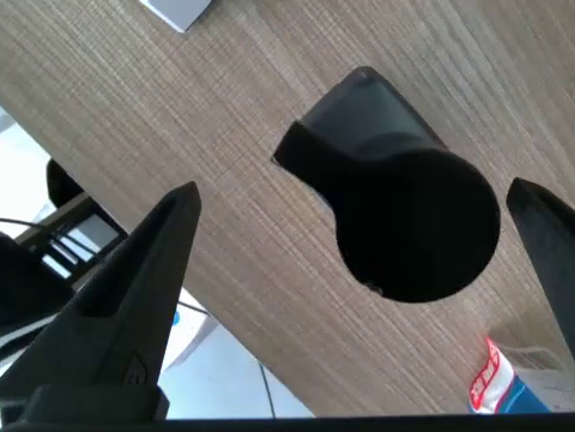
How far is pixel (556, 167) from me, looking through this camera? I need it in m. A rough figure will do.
0.19
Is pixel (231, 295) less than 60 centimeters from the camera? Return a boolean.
True
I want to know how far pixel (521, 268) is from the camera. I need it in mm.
207
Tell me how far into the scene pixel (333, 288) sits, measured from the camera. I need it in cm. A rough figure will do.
23
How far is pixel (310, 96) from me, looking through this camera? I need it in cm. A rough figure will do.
20
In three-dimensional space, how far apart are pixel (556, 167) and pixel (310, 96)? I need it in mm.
132
